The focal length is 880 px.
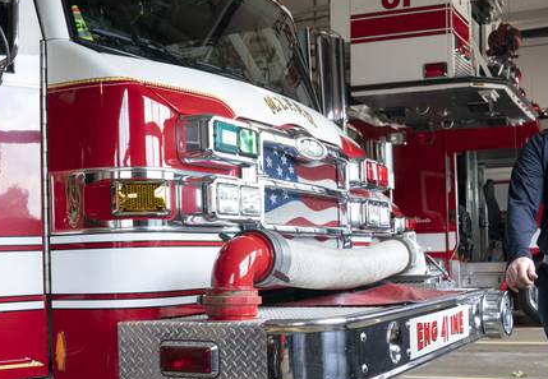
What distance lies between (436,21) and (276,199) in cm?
570

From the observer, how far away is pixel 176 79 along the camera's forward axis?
344 centimetres

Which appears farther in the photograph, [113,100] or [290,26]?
[290,26]

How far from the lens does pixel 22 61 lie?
3.22 meters

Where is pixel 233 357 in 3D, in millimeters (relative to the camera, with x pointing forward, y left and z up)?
(2731, 127, -526)

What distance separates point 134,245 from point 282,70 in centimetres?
213

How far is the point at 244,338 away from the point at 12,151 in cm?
114

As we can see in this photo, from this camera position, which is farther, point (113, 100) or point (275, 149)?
point (275, 149)

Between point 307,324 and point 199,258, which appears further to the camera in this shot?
point 199,258

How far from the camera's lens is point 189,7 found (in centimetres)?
422

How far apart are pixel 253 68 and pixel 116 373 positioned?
206 cm

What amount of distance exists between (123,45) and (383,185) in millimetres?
1956

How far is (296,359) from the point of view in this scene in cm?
265

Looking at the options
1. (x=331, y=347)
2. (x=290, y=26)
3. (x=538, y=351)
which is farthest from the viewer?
(x=538, y=351)

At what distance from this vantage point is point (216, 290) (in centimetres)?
290

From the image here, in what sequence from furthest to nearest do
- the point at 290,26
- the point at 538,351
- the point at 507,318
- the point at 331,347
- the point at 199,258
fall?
the point at 538,351 → the point at 290,26 → the point at 507,318 → the point at 199,258 → the point at 331,347

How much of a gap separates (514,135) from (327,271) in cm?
782

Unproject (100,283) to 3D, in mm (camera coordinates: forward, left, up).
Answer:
(3085, 610, -332)

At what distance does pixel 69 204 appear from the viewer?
3169 mm

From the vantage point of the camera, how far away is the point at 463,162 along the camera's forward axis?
1101cm

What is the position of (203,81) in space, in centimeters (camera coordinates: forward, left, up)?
(363, 29, 45)

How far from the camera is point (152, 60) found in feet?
11.5

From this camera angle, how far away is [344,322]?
2758mm
